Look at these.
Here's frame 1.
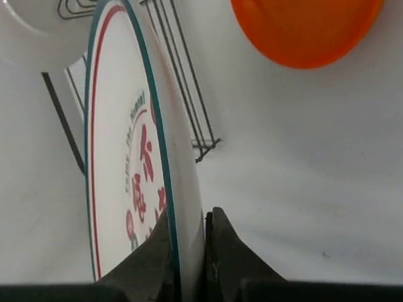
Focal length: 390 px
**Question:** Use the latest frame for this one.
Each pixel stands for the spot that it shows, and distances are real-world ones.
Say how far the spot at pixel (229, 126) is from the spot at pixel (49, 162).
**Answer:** Approximately 0.565 m.

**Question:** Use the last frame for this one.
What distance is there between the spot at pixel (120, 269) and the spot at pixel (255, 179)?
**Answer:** Approximately 0.401 m.

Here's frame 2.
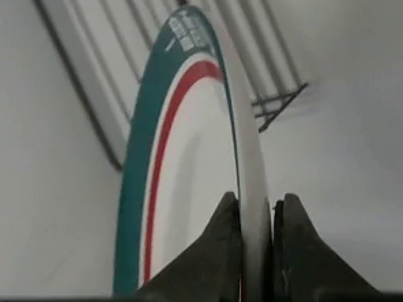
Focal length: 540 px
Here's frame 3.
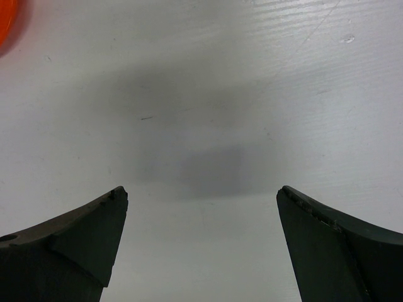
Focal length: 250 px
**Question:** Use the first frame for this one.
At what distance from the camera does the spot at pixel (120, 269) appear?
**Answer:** Approximately 0.086 m.

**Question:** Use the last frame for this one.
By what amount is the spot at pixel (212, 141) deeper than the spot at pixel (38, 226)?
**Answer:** Approximately 0.109 m.

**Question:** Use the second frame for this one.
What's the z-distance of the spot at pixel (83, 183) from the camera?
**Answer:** Approximately 0.899 m.

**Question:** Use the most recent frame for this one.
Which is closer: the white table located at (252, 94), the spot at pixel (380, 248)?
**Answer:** The spot at pixel (380, 248).

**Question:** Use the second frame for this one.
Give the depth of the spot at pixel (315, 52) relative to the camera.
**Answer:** Approximately 0.433 m.

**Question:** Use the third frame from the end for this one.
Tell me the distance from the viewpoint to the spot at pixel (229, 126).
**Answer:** Approximately 0.473 m.

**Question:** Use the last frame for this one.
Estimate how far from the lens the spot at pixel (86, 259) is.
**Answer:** Approximately 0.097 m.

